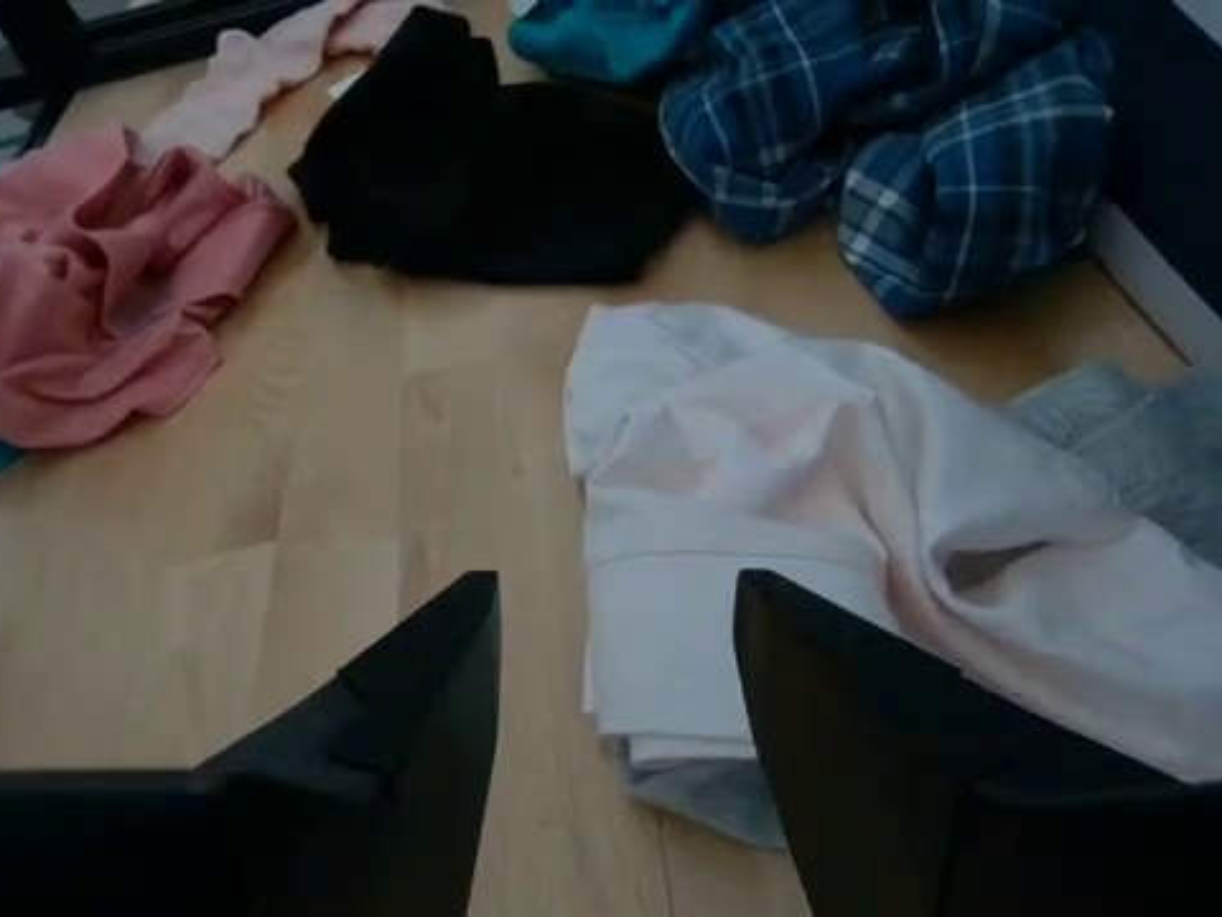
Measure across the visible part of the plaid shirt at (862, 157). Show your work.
Real span: about 14.4 cm
Edges: (675, 157), (1103, 157)
Span in the image = 1103 - 675 = 428 px
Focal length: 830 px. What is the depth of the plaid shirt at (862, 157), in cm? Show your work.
Depth = focal length * real span / span in the image = 830 * 14.4 / 428 = 27.9 cm
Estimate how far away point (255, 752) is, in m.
0.061
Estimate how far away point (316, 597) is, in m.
0.261
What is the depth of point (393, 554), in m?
0.267
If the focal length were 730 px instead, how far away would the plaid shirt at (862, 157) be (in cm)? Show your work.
Depth = focal length * real span / span in the image = 730 * 14.4 / 428 = 24.6 cm
